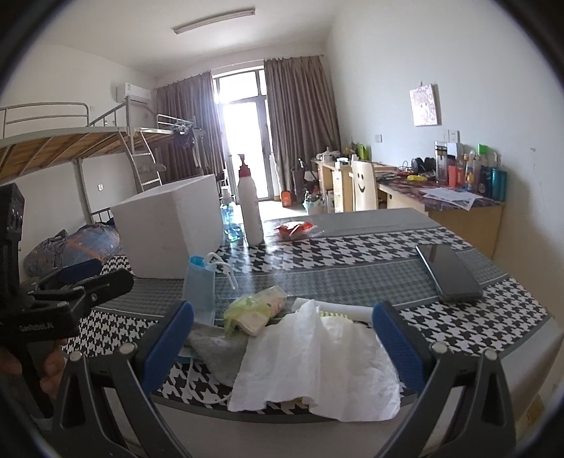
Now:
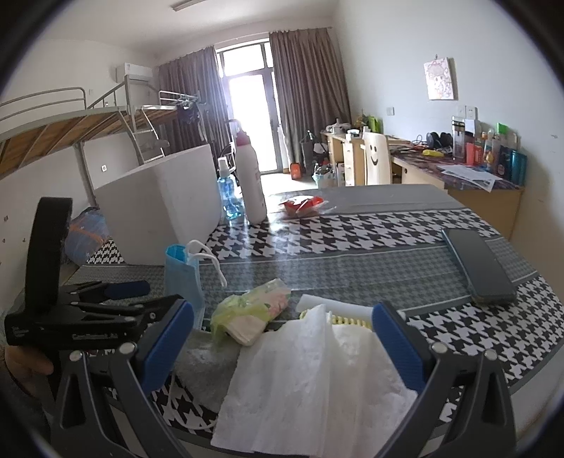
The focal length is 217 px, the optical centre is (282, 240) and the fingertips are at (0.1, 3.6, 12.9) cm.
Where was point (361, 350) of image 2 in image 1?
[344, 334]
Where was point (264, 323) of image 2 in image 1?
[266, 319]
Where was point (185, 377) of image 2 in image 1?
[206, 357]
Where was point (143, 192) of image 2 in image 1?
[160, 213]
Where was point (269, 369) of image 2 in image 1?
[273, 347]
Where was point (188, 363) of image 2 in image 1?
[208, 345]
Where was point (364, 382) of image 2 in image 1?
[348, 358]
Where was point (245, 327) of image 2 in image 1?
[252, 320]
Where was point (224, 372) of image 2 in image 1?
[235, 357]
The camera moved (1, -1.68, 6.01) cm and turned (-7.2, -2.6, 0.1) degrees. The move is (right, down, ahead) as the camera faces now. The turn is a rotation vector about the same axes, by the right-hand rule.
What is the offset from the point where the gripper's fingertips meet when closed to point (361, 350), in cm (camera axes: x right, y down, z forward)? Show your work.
In image 1: (344, 334)
Lens distortion: too large to triangulate
Estimated depth ≈ 14.3 cm
Right of the camera ≈ 6.1 cm
Down from the camera ≈ 8.5 cm
From the fingertips = (right, down, depth) - fingertips = (6.1, 8.5, 14.3) - (0.1, 3.6, 12.9) = (6.0, 4.9, 1.4) cm
Would closing now pinch that exact spot? no
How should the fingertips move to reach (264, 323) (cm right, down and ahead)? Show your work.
In image 1: (266, 319)
Lens distortion: small
Without the rotation = (266, 319) rotated by (7.2, 2.6, -0.1) degrees = (276, 289)
Shift in y = 289 - 323 = -34 px
Pixels from centre = 289 - 240 = 49 px
Depth = (focal length · move down - pixels from centre · move ahead) / shift = (217 · (-1.68) - 49 · 6.01) / (-34) = (-364.56 - 294.49) / (-34) = -659.05 / (-34) = 19.4 cm
Right of the camera ≈ -1.7 cm
Down from the camera ≈ 7.9 cm
From the fingertips = (right, down, depth) - fingertips = (-1.7, 7.9, 19.4) - (0.1, 3.6, 12.9) = (-1.8, 4.3, 6.5) cm
Would closing now pinch that exact spot? no
